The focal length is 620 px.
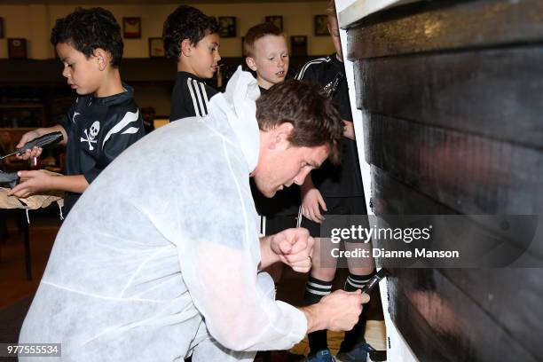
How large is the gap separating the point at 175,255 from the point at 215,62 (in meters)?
1.34

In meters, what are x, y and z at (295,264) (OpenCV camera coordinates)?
(0.06, 0.20, 1.50)

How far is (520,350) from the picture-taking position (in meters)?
0.70

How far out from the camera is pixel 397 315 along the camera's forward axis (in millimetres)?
1354

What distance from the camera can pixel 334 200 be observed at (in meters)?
2.45

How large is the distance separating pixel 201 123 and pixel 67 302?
1.48ft

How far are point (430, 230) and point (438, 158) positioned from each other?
18 centimetres

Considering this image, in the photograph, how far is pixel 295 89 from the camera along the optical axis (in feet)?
4.44

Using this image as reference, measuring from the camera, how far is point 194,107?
7.35ft

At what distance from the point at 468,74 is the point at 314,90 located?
2.12ft

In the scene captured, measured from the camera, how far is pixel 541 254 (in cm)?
64

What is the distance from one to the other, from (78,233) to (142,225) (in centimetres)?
15

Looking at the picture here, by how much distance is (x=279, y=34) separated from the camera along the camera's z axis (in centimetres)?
281

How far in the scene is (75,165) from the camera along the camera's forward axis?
7.20 ft

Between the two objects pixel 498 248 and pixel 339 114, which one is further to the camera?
pixel 339 114

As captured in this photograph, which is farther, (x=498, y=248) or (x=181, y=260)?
(x=181, y=260)

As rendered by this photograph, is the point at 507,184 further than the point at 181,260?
No

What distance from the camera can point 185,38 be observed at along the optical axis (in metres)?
2.41

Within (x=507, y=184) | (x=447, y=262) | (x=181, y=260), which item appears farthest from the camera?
(x=181, y=260)

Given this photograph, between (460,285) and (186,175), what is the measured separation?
0.55 meters

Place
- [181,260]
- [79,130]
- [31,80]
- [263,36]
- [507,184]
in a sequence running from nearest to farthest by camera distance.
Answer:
1. [507,184]
2. [181,260]
3. [79,130]
4. [263,36]
5. [31,80]

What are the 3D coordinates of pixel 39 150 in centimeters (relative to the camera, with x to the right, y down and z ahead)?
(-86, -11, 232)

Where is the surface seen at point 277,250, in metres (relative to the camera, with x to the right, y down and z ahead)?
(0.01, 0.18, 1.57)
